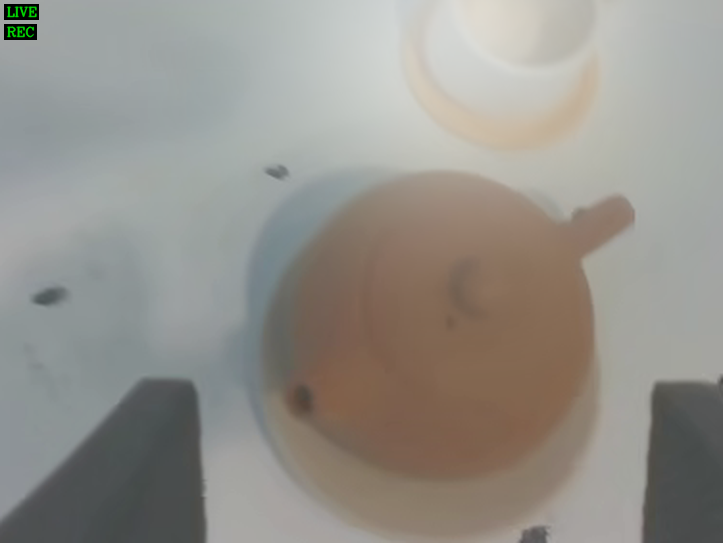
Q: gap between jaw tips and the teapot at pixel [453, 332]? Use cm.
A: 18.0
